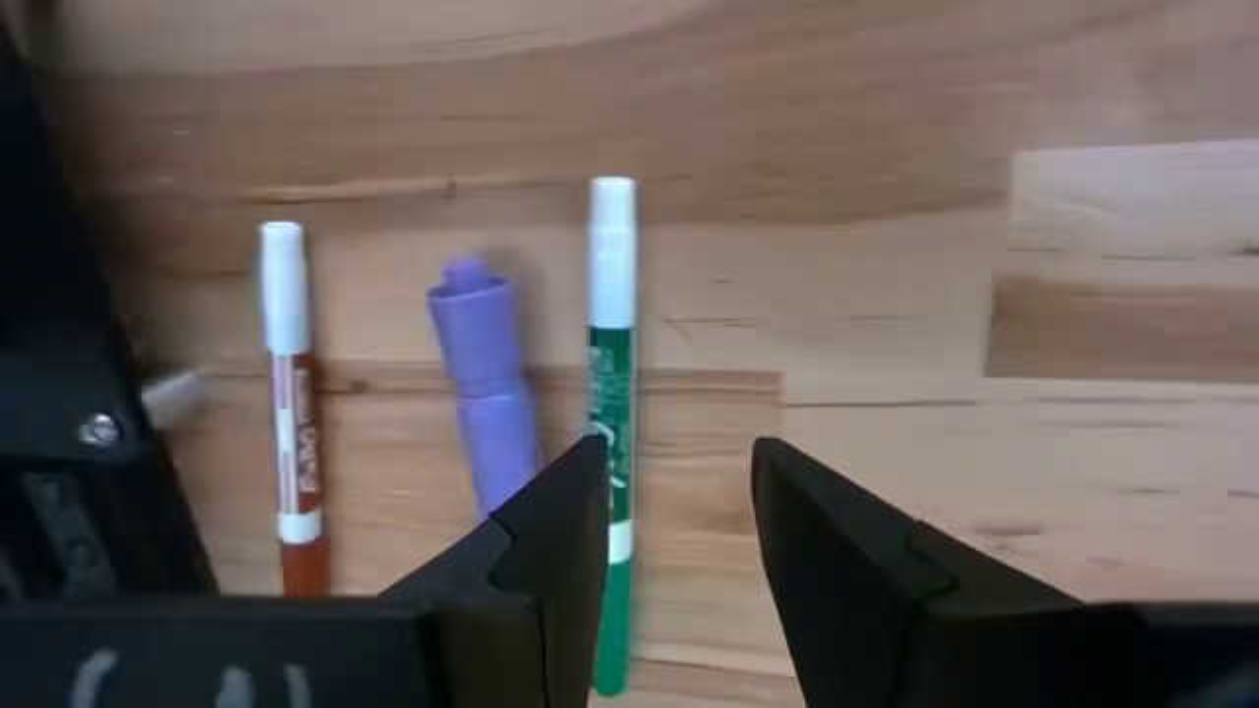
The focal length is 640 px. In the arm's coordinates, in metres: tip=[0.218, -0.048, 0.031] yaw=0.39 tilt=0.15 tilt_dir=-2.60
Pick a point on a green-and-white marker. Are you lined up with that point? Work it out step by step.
Green-and-white marker: pixel (612, 412)
Spot straight below the gripper: (704, 383)
Error right in the picture ~ -0.019 m
Error up in the picture ~ -0.004 m
Picture right, in the arm's axes = (cos(yaw), sin(yaw)) = (cos(0.39), sin(0.39)) = (0.925, 0.380)
Picture up, in the arm's axes = (-sin(yaw), cos(yaw)) = (-0.380, 0.925)
Move = error right * picture right + error up * picture up = -0.019 * (0.925, 0.380) + (-0.004) * (-0.380, 0.925) = (-0.016, -0.011) m
Target = tip + move = (0.218, -0.048) + (-0.016, -0.011) = (0.202, -0.059) m
Length of the move = sqrt((-0.016)**2 + (-0.011)**2) = 0.019 m
Lined up (within 0.02 m)? 0.019 < 0.02, so yes
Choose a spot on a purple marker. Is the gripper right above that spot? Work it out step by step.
Purple marker: pixel (484, 384)
Spot straight below the gripper: (704, 383)
Error right in the picture ~ -0.046 m
Error up in the picture ~ 0.003 m
Picture right, in the arm's axes = (cos(yaw), sin(yaw)) = (cos(0.39), sin(0.39)) = (0.925, 0.380)
Picture up, in the arm's axes = (-sin(yaw), cos(yaw)) = (-0.380, 0.925)
Move = error right * picture right + error up * picture up = -0.046 * (0.925, 0.380) + 0.003 * (-0.380, 0.925) = (-0.044, -0.015) m
Target = tip + move = (0.218, -0.048) + (-0.044, -0.015) = (0.174, -0.063) m
Length of the move = sqrt((-0.044)**2 + (-0.015)**2) = 0.046 m
Lined up (within 0.02 m)? 0.046 >= 0.02, so no
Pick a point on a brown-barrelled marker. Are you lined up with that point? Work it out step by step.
Brown-barrelled marker: pixel (290, 402)
Spot straight below the gripper: (704, 383)
Error right in the picture ~ -0.105 m
Error up in the picture ~ -0.011 m
Picture right, in the arm's axes = (cos(yaw), sin(yaw)) = (cos(0.39), sin(0.39)) = (0.925, 0.380)
Picture up, in the arm's axes = (-sin(yaw), cos(yaw)) = (-0.380, 0.925)
Move = error right * picture right + error up * picture up = -0.105 * (0.925, 0.380) + (-0.011) * (-0.380, 0.925) = (-0.093, -0.050) m
Target = tip + move = (0.218, -0.048) + (-0.093, -0.050) = (0.125, -0.098) m
Length of the move = sqrt((-0.093)**2 + (-0.050)**2) = 0.106 m
Lined up (within 0.02 m)? 0.106 >= 0.02, so no
